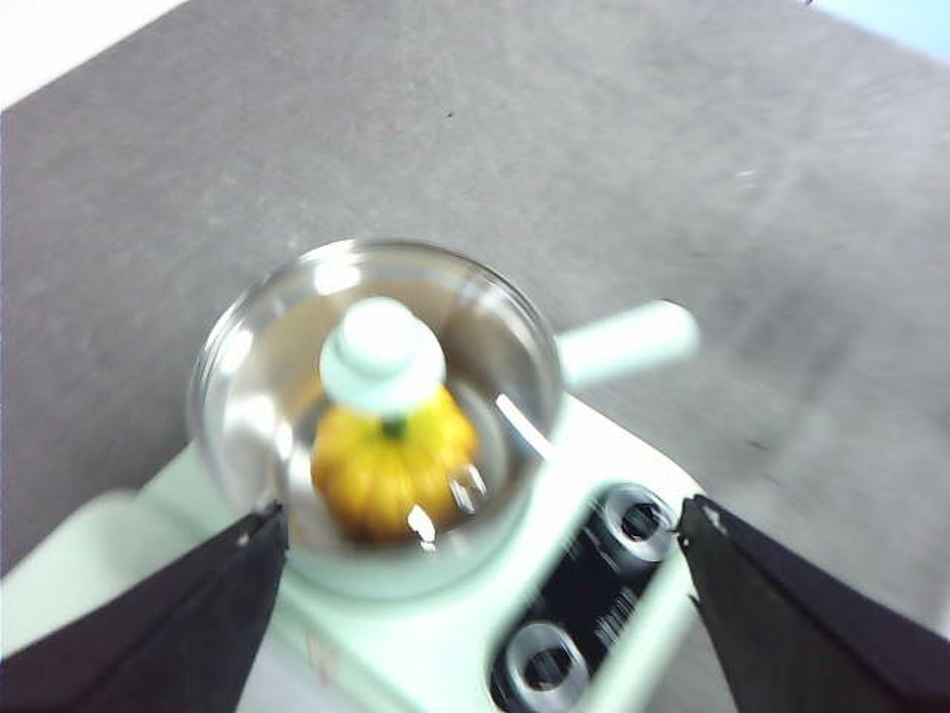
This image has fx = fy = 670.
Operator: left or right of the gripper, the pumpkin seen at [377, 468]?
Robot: left
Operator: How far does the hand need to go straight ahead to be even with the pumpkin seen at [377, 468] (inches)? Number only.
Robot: 5.4
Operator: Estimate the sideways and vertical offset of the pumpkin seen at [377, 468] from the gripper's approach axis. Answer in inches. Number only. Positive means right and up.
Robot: -1.8, -2.7
